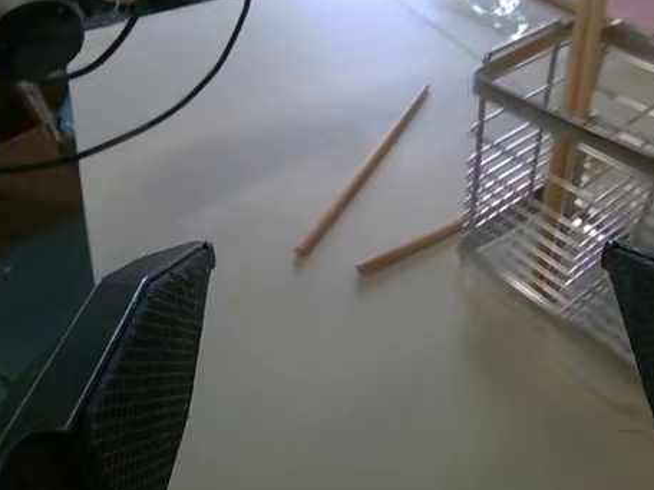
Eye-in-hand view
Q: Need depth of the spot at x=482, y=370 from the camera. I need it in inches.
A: 12.3 in
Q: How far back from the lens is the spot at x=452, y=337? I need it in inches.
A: 13.0 in
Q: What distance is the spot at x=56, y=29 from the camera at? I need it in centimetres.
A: 35.0 cm
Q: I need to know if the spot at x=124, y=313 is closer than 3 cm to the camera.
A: No
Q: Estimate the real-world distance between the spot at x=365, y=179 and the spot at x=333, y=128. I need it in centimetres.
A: 8.0 cm
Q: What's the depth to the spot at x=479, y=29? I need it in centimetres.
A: 61.1 cm
